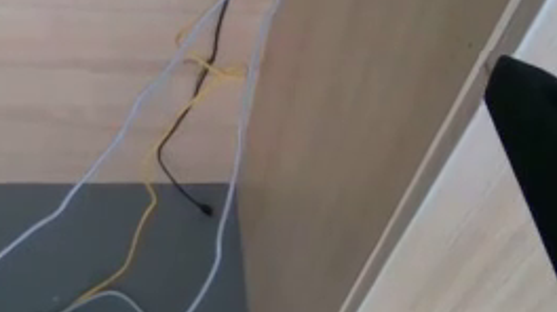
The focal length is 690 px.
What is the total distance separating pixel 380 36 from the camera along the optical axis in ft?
1.966

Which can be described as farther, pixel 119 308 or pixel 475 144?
pixel 119 308

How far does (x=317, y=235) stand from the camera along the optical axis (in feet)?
2.575

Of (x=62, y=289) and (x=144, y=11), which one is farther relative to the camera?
(x=62, y=289)

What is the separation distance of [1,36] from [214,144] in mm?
401

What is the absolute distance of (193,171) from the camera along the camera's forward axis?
126.7cm

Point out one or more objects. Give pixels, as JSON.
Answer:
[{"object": "cables", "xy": [123, 273]}]

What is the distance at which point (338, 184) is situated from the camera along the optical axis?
2.314 ft

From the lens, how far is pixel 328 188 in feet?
2.450

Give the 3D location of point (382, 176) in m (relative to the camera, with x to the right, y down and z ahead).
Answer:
(0.082, 0.015, 0.595)

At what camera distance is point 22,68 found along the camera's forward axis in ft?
3.381

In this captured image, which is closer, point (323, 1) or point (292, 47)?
point (323, 1)

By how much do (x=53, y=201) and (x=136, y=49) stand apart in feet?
1.222

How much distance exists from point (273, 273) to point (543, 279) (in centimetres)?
42.9

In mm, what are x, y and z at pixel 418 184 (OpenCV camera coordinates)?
(98, 19, 529)

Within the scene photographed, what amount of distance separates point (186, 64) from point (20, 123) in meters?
0.307

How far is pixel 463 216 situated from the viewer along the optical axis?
533 mm

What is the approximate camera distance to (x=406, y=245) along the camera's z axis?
0.564 metres
